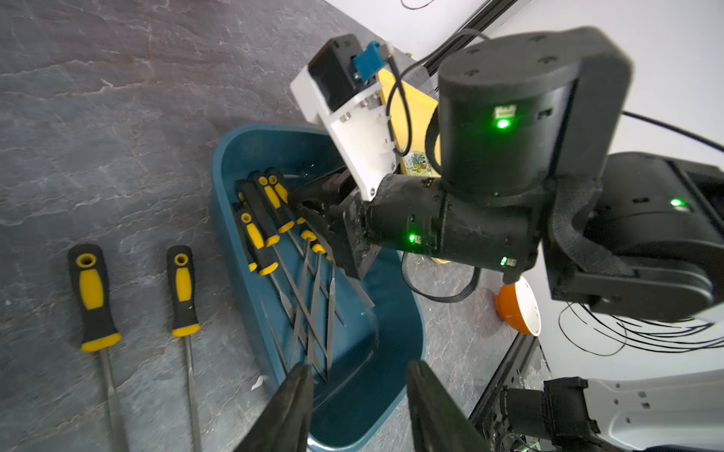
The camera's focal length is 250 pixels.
> Tell me whether point 564,17 is closer to the camera than point 156,241.
No
> Give me the range from the camera to point 553,115. Tell me briefly.
10.1 cm or so.
> Work out how far point 439,32 is from the camera's viewpoint. Answer in a sentence.
I'd say 68.8 cm.
> Quick check: how far is point 148,21 from point 618,376? Tell me briefly.
Close to 99.1 cm.
> What is the depth value of point 618,376? Tell me briefly.
Looks like 57.3 cm.
> Please give distance of point 439,32 from point 206,66. Tell me briefly.
roughly 66.1 cm
> is the camera less than 21 cm away from point 206,66
No
